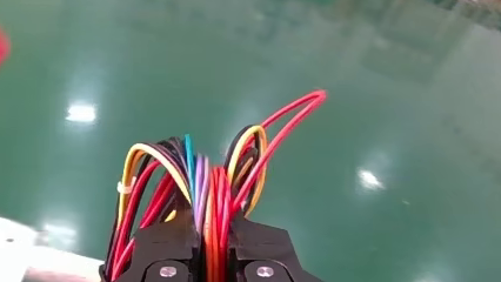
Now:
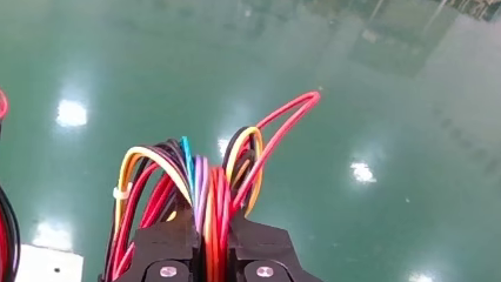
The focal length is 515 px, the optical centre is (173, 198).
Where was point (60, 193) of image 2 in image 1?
[65, 189]
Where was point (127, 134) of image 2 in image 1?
[132, 130]
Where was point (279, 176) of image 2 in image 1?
[281, 176]
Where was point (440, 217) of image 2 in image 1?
[442, 222]
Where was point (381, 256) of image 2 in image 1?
[380, 257]
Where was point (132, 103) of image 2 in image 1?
[138, 101]
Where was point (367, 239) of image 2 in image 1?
[366, 240]
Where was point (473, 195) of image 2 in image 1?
[477, 202]
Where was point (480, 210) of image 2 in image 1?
[483, 217]
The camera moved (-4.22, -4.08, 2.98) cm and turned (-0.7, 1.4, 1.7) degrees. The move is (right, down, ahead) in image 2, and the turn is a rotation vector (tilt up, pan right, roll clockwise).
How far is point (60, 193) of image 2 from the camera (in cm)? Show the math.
Same point in image 1: (65, 189)
Lens distortion: small
Without the rotation = (65, 189) rotated by (0.7, -1.4, -1.7) degrees = (51, 186)
Disparity in x = 51 - 60 = -9 px, too small to triangulate
Depth ≈ 172.1 cm
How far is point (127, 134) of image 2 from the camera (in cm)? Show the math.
Same point in image 1: (132, 130)
Lens distortion: small
Without the rotation = (132, 130) rotated by (0.7, -1.4, -1.7) degrees = (117, 125)
Disparity in x = 117 - 127 = -10 px
Pixels from centre = 117 - 173 = -56 px
Depth = (focal length * move right - pixels from centre * move ahead) / disparity = (515 * (-4.22) - (-56) * 2.98) / (-10) = (-2173.3 - (-166.88)) / (-10) = -2006.42 / (-10) = 200.6 cm
